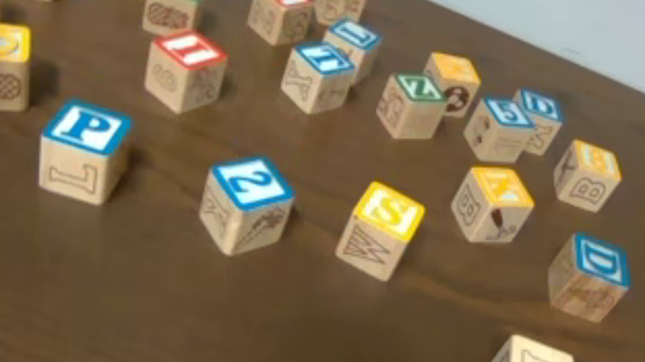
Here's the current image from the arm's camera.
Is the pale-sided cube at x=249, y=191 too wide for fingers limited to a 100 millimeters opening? no
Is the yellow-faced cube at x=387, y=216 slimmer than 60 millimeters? yes
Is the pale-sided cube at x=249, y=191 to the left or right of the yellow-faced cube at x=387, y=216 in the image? left
